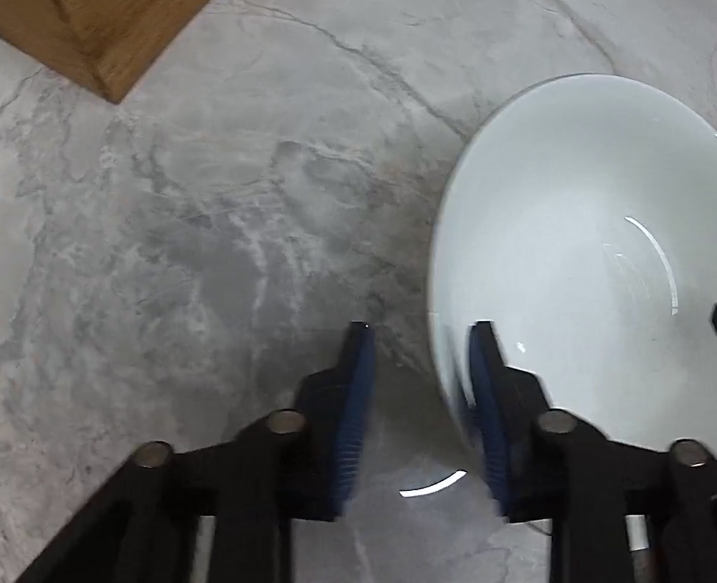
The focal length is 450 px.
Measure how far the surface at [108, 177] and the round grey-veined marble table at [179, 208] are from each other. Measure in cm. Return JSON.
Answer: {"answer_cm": 4.2}
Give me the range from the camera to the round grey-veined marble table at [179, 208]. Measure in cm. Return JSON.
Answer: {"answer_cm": 18.0}
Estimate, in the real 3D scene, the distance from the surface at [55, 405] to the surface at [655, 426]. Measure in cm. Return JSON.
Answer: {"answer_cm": 25.9}
